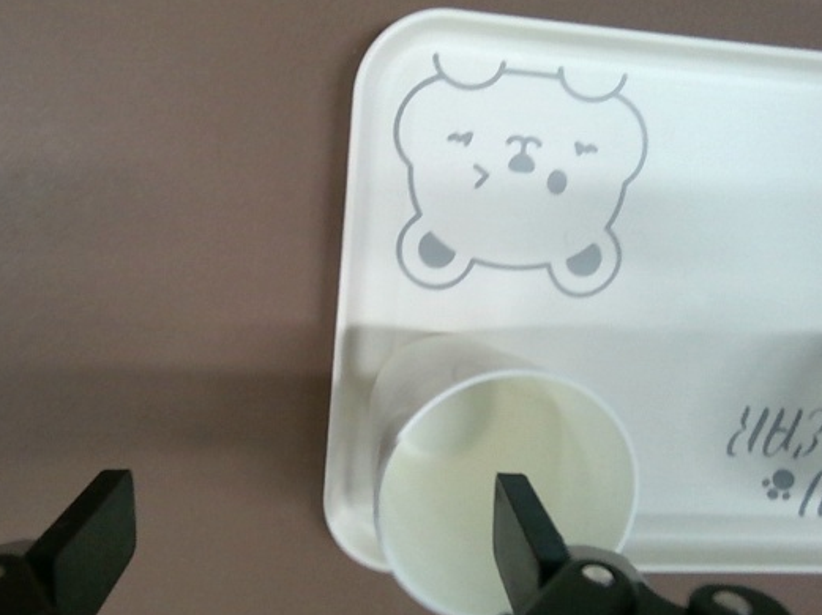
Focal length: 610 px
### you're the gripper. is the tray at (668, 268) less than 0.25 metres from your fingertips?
yes

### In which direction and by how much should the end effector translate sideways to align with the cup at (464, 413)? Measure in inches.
right 2.2 inches

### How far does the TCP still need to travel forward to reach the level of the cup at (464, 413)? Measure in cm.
8.3 centimetres

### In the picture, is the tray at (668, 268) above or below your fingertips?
above

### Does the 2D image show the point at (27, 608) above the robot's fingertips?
no

